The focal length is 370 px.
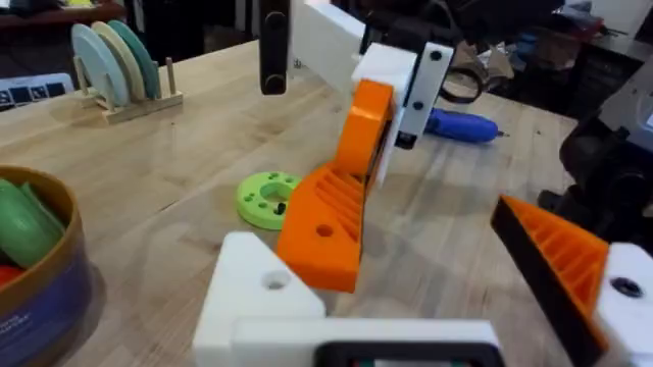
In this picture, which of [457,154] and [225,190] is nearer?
[225,190]

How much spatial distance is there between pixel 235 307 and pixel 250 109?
56.4 centimetres

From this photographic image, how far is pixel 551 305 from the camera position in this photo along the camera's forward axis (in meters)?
0.12

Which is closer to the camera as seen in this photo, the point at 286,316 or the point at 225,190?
the point at 286,316

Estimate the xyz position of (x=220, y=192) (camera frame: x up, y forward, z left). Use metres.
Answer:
(-0.006, 0.440, 0.122)

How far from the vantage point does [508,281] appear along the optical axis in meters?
0.39

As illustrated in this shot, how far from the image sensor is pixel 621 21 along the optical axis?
5.671ft

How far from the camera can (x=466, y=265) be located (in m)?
0.40

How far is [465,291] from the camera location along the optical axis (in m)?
0.37

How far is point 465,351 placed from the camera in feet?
0.26

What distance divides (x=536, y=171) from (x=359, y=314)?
1.428 feet

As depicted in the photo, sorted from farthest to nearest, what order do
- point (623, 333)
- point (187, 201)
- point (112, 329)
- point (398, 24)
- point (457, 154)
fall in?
point (457, 154)
point (187, 201)
point (112, 329)
point (398, 24)
point (623, 333)

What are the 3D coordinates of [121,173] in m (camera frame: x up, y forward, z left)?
(0.016, 0.441, 0.239)

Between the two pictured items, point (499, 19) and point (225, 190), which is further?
point (225, 190)

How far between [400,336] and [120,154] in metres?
0.48

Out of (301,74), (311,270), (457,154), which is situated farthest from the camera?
(301,74)

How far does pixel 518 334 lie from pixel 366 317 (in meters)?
0.14

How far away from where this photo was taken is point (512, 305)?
0.37 meters

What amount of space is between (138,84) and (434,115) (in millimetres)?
464

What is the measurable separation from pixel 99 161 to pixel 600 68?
192.1cm

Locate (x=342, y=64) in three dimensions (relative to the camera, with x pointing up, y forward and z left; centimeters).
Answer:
(10.2, 30.9, -1.5)

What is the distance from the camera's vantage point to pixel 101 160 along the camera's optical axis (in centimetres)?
45.5

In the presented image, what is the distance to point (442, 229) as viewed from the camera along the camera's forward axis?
17.51 inches
